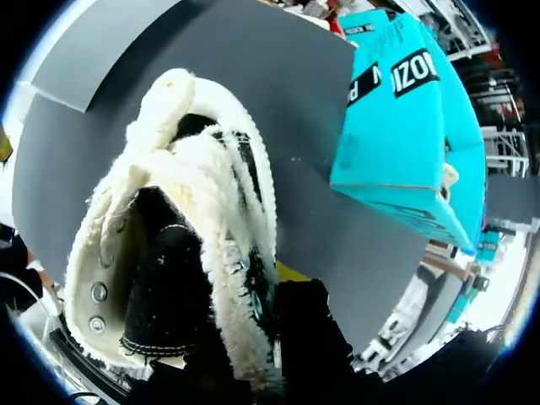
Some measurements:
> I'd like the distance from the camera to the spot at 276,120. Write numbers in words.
twenty-one centimetres
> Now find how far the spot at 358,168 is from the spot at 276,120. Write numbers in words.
eleven centimetres
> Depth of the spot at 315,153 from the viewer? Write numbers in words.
twenty-two centimetres
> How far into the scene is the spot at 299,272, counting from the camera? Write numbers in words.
twenty-four centimetres
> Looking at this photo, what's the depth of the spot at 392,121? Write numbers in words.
thirteen centimetres
